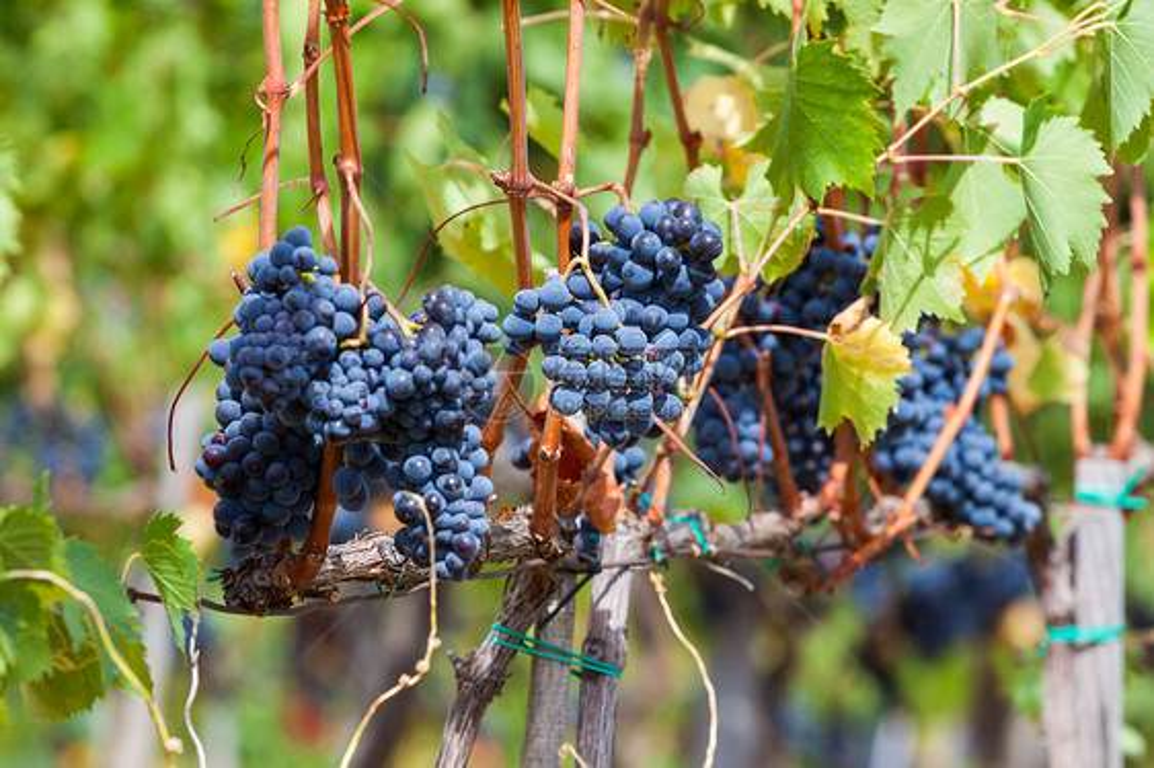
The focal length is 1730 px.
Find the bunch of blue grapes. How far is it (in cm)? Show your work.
Position in the image: (366, 393)
Edges: (251, 278), (485, 524)
Size in pixels = √((485 − 251)² + (524 − 278)²) = 340 px
Physical size ≈ 14.4 cm
Depth = focal length × physical size ÷ size in pixels = 1730 × 14.4 ÷ 340 = 73.3 cm
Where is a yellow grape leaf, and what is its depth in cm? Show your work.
Position in the image: (861, 372)
Edges: (859, 438), (865, 298)
Size in pixels = √((865 − 859)² + (438 − 298)²) = 140 px
Physical size ≈ 7.0 cm
Depth = focal length × physical size ÷ size in pixels = 1730 × 7.0 ÷ 140 = 86.5 cm
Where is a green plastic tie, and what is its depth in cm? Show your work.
Position in the image: (551, 651)
Edges: (489, 633), (619, 674)
Size in pixels = √((619 − 489)² + (674 − 633)²) = 136 px
Physical size ≈ 6.7 cm
Depth = focal length × physical size ÷ size in pixels = 1730 × 6.7 ÷ 136 = 85.2 cm
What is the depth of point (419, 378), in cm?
72.2
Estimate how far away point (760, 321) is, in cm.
96.0
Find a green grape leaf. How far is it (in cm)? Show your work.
Position in the image: (1062, 192)
Edges: (1044, 97), (1068, 270)
Size in pixels = √((1068 − 1044)² + (270 − 97)²) = 175 px
Physical size ≈ 8.6 cm
Depth = focal length × physical size ÷ size in pixels = 1730 × 8.6 ÷ 175 = 85.0 cm
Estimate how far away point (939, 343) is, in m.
1.040
